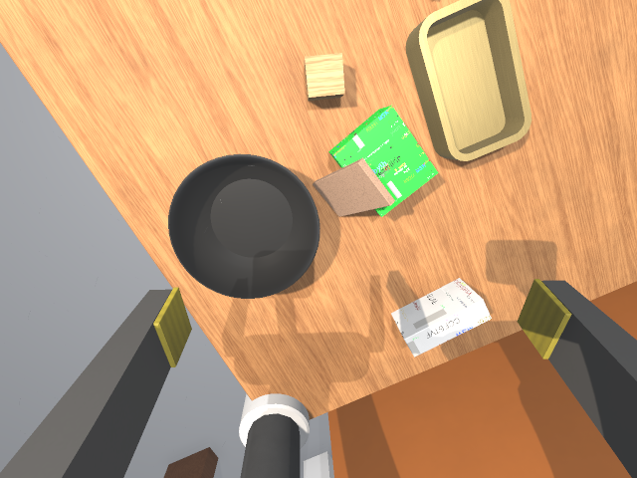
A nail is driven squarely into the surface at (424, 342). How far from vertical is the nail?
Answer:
roughly 0°
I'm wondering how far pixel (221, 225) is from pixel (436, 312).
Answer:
roughly 9.8 inches
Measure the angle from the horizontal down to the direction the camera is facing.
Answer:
roughly 72°
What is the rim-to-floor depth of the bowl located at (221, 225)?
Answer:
roughly 1.7 inches
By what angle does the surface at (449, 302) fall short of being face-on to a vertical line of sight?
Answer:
roughly 90°
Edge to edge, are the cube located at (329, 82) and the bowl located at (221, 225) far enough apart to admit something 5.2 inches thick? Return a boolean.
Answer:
false
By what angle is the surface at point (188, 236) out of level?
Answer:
roughly 59°
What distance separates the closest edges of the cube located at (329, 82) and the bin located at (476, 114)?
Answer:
roughly 2.5 inches
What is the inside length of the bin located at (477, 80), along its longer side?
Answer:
roughly 4.5 inches
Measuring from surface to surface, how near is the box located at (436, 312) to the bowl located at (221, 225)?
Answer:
roughly 5.1 inches
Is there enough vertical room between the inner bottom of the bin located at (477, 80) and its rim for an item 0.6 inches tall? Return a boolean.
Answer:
true
